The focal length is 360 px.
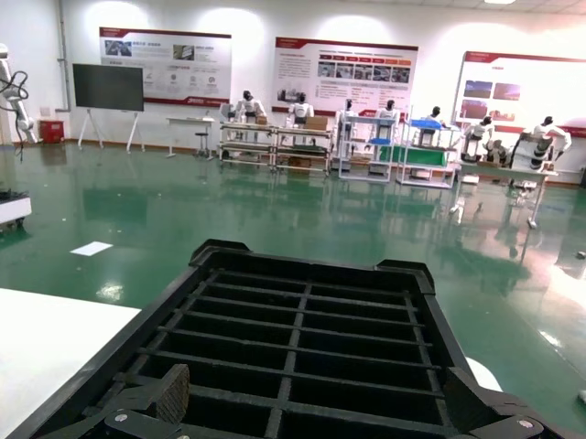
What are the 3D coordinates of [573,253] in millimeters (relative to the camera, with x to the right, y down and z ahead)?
(2622, 302, 3336)

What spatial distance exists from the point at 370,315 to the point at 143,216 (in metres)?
3.371

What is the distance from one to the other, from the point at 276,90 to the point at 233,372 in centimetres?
641.4

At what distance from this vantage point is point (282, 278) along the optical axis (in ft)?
1.747

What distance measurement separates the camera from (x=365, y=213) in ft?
13.268

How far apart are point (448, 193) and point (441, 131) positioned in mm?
988

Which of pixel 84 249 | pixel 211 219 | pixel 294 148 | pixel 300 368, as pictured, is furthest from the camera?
pixel 294 148

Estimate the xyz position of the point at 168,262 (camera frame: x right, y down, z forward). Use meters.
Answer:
(-0.902, 0.293, 2.546)

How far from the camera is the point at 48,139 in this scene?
20.941 feet

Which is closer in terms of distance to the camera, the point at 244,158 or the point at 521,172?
the point at 521,172

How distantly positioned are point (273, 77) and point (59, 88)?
3.955 m

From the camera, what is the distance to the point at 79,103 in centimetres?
639.5

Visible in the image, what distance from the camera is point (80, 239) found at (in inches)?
110.69

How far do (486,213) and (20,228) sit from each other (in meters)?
4.901

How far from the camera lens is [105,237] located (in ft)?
9.487

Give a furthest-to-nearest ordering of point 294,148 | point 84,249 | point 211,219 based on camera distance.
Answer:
point 294,148 > point 211,219 > point 84,249

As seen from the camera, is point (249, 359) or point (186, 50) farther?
point (186, 50)

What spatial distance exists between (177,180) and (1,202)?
2285mm

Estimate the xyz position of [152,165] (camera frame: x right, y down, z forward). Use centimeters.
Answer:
(-224.7, -88.1, 564.2)

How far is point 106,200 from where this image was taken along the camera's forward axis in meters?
3.789

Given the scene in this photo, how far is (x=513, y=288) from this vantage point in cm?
255.5

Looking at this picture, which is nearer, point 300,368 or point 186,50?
point 300,368

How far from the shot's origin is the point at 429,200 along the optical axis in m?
4.857
